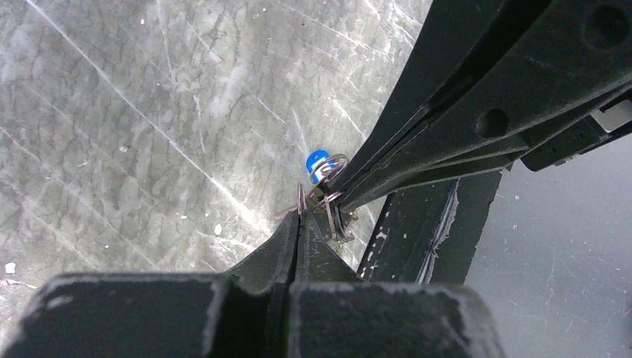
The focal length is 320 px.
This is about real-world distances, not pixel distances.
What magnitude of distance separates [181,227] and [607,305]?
522mm

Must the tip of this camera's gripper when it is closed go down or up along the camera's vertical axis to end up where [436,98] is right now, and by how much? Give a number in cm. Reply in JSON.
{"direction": "up", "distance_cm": 4.4}

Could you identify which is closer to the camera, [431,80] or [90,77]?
[431,80]

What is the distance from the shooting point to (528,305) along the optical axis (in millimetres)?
369

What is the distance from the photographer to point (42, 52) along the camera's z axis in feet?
0.744

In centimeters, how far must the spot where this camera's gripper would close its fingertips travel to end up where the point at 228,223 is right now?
13.8

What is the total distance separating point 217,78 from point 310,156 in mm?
100

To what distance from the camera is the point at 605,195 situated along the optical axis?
403mm

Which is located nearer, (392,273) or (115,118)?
(115,118)

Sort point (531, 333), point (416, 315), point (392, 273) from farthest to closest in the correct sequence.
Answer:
point (531, 333) > point (392, 273) > point (416, 315)

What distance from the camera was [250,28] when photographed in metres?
0.269

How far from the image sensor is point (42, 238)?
23.0cm

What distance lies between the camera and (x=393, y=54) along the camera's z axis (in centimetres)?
31.0

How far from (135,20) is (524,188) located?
0.413 m

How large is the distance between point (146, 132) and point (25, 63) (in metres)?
0.089

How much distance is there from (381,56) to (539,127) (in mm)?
222

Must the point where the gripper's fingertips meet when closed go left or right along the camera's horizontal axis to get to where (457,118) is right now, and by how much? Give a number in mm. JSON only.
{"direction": "right", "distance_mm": 48}

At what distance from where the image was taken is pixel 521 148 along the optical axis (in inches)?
4.71

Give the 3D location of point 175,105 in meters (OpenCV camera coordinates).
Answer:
(-0.111, -0.060, 0.254)

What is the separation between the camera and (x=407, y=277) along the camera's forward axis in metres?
0.320

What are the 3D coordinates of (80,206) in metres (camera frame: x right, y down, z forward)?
(-0.174, 0.019, 0.236)

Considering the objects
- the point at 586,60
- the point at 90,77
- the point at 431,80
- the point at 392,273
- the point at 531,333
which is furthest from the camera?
the point at 531,333

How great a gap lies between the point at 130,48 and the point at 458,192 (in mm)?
323

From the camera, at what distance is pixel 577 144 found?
104 millimetres

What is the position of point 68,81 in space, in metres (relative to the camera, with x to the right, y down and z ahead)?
(-0.180, -0.072, 0.232)

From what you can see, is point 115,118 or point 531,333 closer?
point 115,118

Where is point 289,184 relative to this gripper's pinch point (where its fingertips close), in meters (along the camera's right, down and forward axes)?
(-0.016, -0.014, 0.134)
